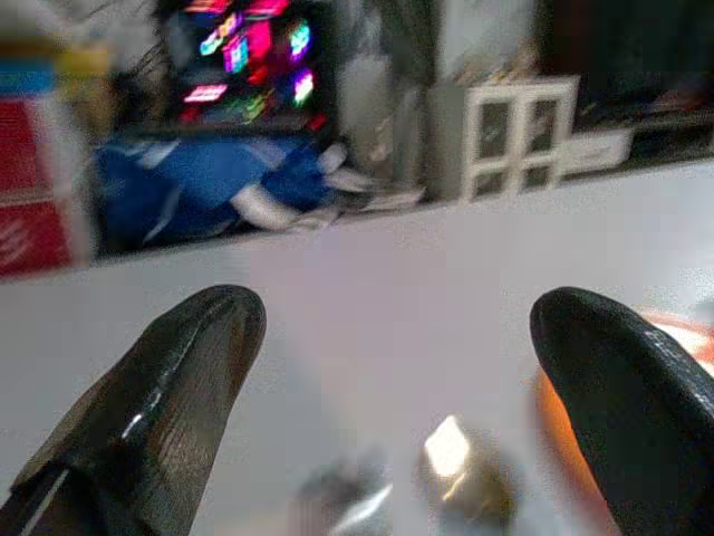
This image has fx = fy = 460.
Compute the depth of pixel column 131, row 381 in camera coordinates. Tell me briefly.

63 mm from the camera.

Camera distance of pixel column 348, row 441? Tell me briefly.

Roughly 290 mm.

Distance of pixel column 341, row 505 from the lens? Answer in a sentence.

Its depth is about 249 mm.

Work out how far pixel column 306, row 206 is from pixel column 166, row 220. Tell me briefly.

Roughly 239 mm.

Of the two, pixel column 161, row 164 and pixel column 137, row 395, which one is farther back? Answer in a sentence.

That's pixel column 161, row 164.

